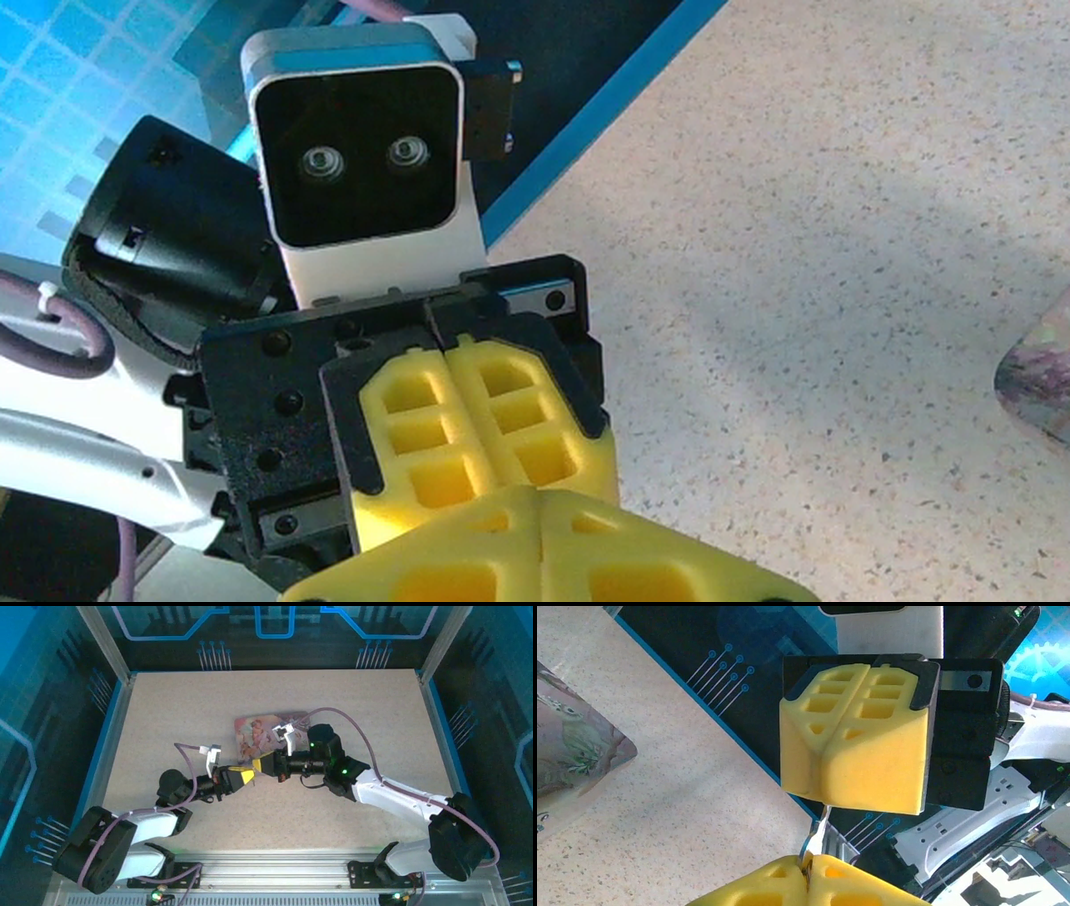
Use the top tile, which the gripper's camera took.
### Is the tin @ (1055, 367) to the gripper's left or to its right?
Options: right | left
right

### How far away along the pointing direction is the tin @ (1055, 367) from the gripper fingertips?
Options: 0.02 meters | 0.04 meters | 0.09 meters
0.09 meters

